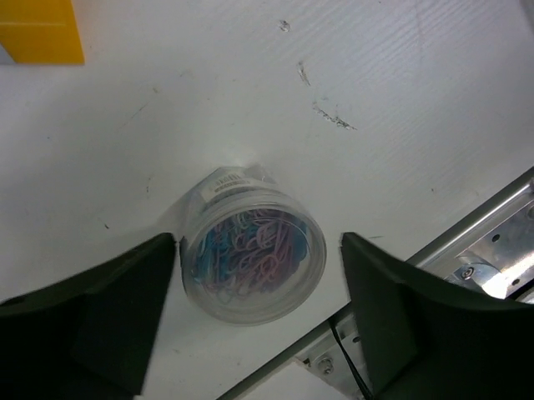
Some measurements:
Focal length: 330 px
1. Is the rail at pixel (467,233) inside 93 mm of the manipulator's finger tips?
no
